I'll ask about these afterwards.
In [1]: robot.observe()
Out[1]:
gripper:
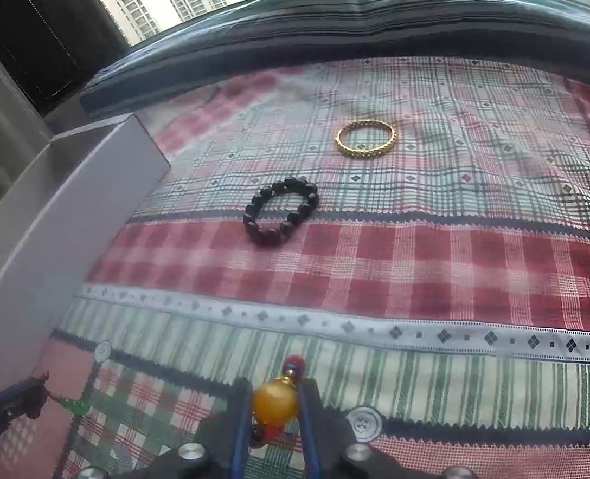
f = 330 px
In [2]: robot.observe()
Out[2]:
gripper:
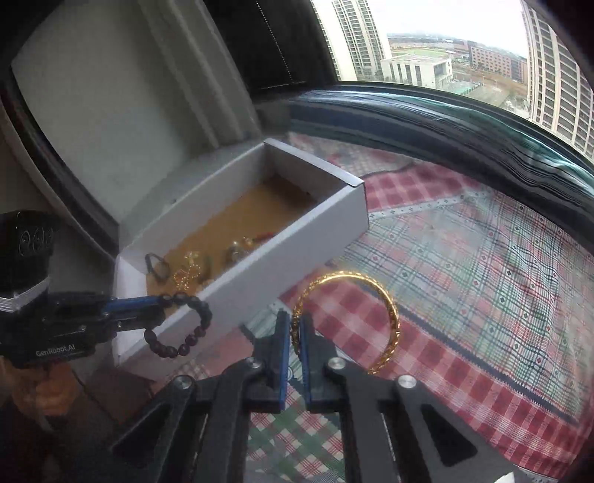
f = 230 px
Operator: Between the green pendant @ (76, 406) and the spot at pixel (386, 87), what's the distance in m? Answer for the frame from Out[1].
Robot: 0.513 m
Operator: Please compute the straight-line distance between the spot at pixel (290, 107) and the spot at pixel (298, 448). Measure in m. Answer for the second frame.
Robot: 0.852 m
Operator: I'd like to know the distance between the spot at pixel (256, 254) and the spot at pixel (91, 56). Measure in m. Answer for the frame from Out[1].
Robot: 0.893 m
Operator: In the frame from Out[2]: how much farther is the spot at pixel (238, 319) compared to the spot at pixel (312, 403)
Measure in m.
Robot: 0.277 m
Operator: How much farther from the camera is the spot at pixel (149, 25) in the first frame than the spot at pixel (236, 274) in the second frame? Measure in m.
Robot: 0.385 m
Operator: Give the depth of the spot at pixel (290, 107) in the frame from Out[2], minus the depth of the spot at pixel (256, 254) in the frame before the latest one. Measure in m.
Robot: 0.353 m
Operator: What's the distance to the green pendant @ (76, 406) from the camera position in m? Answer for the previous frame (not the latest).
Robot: 0.225 m
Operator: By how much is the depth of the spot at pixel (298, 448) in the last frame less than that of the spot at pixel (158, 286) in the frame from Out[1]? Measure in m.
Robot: 0.086 m
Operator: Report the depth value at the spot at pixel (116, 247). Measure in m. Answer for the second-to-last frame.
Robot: 0.366 m
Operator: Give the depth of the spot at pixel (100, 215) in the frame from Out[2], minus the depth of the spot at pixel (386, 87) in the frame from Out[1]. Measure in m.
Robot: 0.358 m
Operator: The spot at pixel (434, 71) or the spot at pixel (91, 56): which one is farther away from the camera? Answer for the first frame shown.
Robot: the spot at pixel (91, 56)
